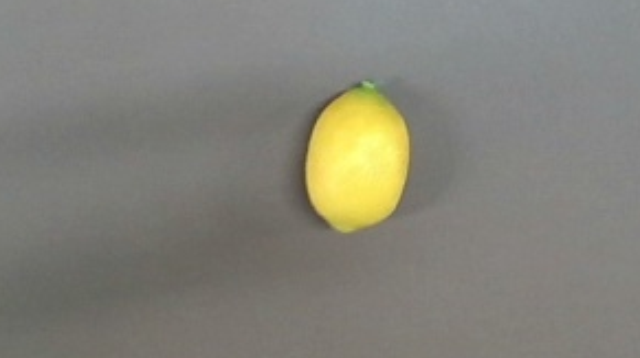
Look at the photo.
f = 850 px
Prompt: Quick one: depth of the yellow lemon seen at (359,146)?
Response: around 50.0 cm

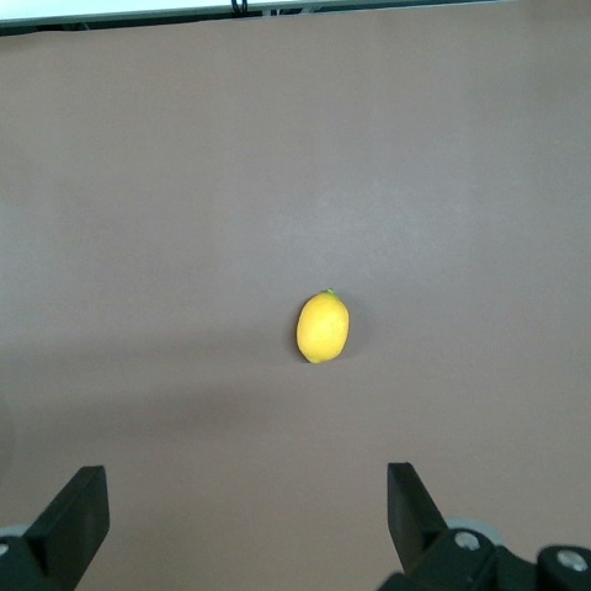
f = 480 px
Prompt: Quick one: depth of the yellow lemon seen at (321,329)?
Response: around 56.8 cm

